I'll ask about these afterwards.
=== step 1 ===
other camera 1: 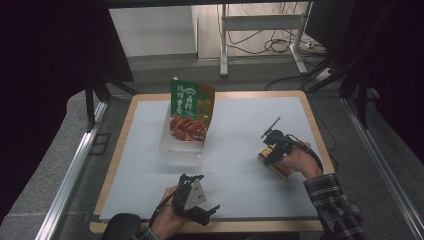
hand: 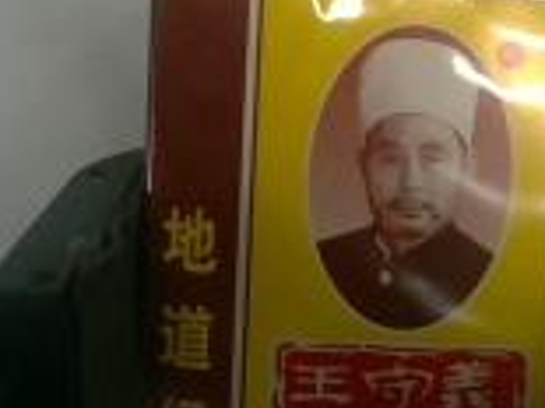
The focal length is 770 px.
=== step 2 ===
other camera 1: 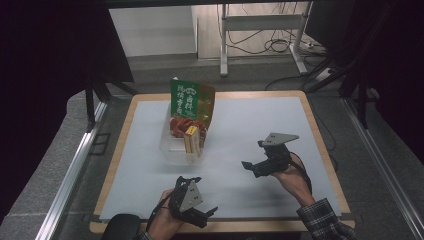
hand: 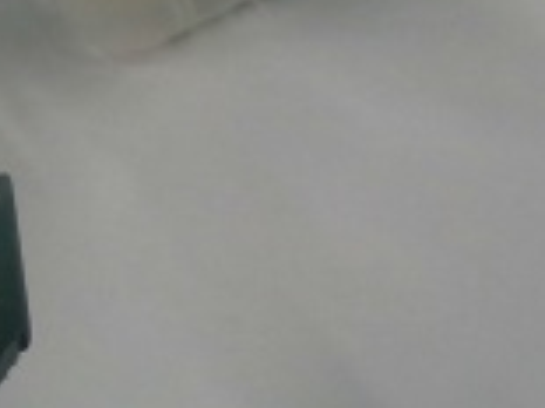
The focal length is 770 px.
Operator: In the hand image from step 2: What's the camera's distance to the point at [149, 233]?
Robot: 220 millimeters, roughly.
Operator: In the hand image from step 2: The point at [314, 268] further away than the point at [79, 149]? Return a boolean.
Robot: False
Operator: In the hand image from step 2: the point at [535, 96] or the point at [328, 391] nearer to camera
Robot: The point at [328, 391], I think.
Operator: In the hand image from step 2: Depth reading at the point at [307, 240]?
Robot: The point at [307, 240] sits about 212 millimeters away.
